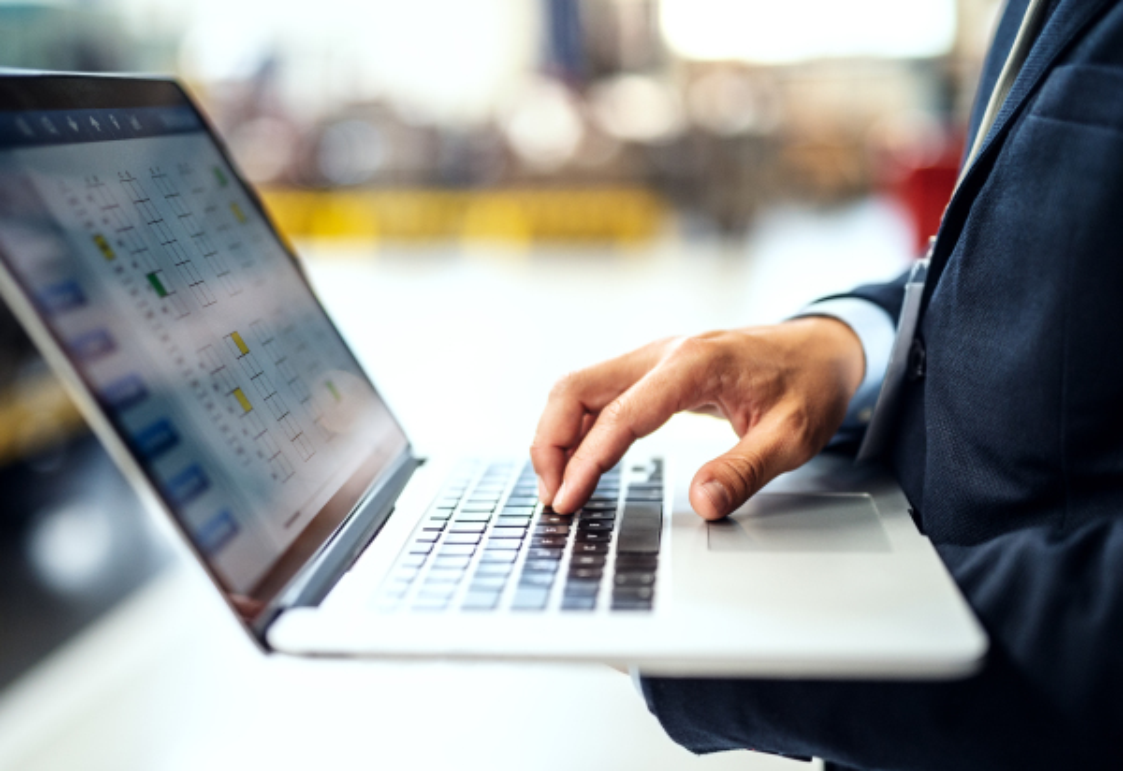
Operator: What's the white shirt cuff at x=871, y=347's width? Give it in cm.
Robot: Just about 6.3 centimetres.
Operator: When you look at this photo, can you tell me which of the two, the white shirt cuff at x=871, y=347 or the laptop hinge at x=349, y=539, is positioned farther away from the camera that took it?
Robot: The white shirt cuff is deeper.
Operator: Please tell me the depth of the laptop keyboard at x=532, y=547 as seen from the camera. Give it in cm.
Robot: 64.9 centimetres, roughly.
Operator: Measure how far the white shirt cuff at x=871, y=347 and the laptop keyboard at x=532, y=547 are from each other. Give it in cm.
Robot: It's about 22.1 centimetres.
